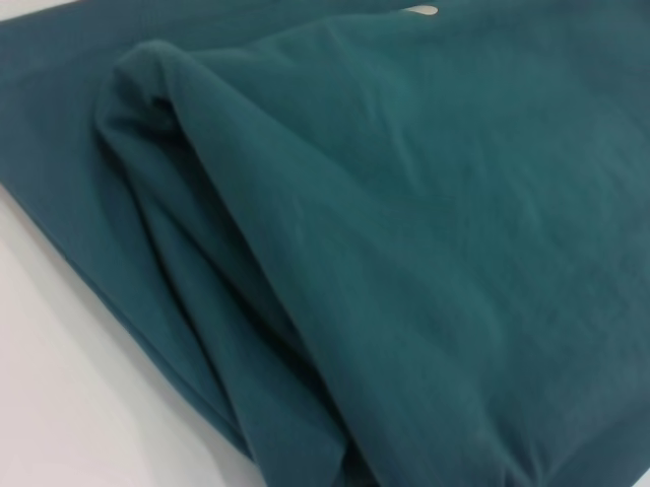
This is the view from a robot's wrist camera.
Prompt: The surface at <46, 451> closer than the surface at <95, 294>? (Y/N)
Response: Y.

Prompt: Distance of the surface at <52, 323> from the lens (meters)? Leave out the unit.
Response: 0.183

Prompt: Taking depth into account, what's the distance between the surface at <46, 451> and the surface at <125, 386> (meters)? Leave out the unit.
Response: 0.026

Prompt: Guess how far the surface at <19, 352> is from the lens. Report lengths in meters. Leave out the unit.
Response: 0.176

